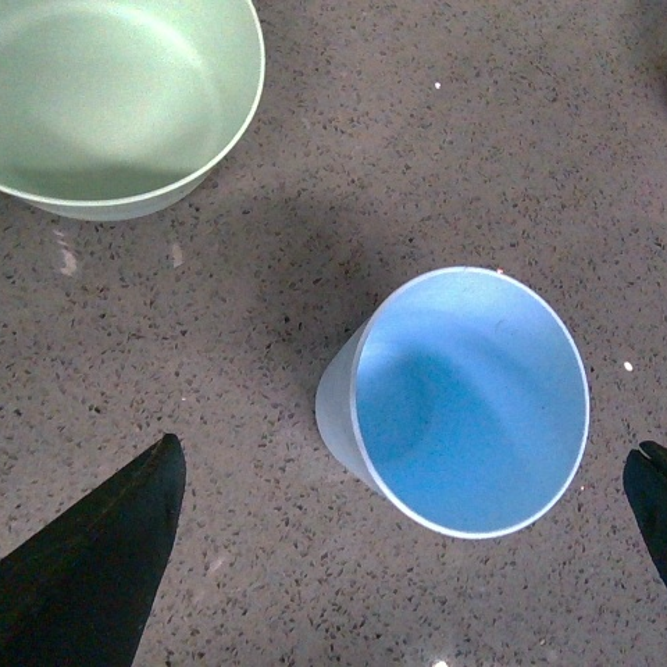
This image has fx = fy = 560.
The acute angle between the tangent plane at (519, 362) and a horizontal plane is 85 deg.
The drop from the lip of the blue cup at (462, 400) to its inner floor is 8.2cm.
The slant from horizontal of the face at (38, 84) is 11 deg.
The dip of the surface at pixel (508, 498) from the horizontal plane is 80 deg.
